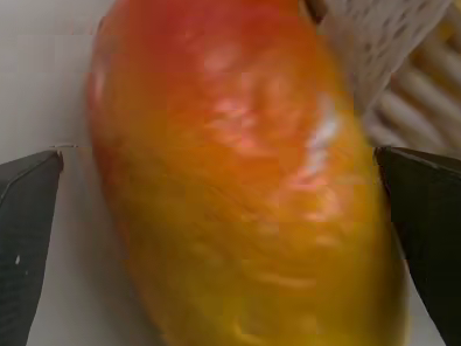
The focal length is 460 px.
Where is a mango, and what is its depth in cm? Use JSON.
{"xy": [243, 189], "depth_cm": 7.1}
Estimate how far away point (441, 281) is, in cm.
7.5
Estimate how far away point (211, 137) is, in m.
0.072
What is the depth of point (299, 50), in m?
0.081
